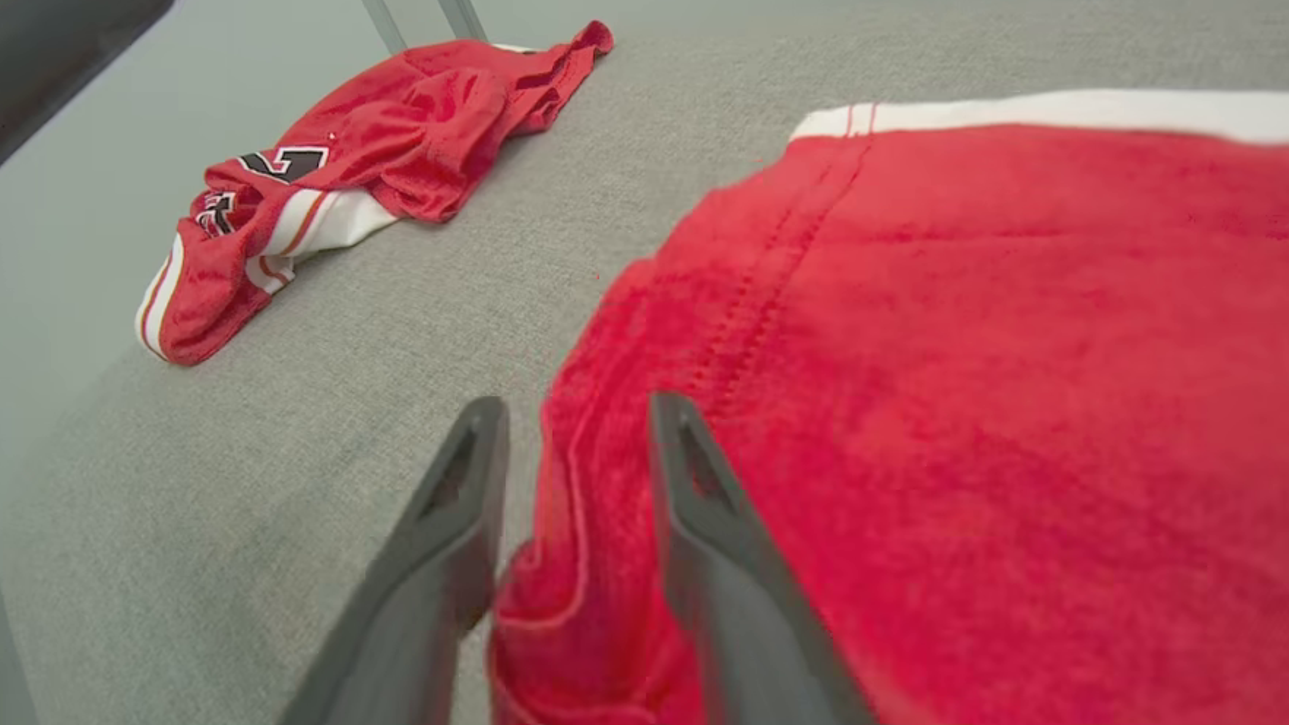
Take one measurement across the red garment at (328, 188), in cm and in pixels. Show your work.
Actual span ≈ 31.4 cm
Endpoints: (144, 294), (608, 30)
Span in pixels = √((608 − 144)² + (294 − 30)²) = 534 px
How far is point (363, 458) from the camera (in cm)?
25.0
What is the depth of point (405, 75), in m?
0.47
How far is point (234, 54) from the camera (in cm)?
85.9
